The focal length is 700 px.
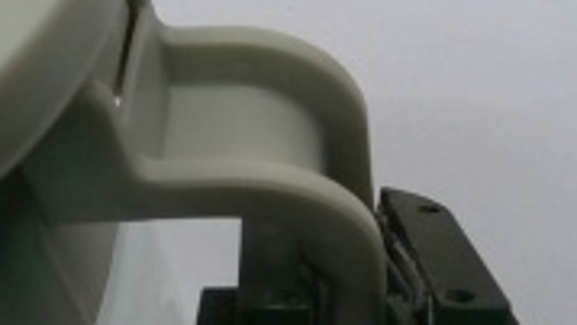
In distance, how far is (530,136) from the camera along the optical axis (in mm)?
205

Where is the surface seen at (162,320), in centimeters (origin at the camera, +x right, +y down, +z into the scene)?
(-3.2, 4.1, 17.7)

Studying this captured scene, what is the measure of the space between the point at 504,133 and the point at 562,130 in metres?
0.016

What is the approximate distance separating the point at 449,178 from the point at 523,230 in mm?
25

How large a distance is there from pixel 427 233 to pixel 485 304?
0.061 feet

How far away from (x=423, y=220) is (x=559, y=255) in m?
0.093

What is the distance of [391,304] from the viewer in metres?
0.087

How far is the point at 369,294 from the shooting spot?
89 millimetres

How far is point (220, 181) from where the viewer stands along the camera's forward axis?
7.8 centimetres

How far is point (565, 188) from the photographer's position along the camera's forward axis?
19.1cm

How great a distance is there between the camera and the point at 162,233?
0.193 meters

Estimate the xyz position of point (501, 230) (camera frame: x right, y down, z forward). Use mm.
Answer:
(56, 18, 184)

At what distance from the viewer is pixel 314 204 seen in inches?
3.23

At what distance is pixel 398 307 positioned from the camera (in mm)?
86

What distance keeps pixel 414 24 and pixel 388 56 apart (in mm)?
18

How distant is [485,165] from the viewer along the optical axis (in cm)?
19.9

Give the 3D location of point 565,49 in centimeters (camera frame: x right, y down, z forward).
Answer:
(8.9, -3.6, 22.8)
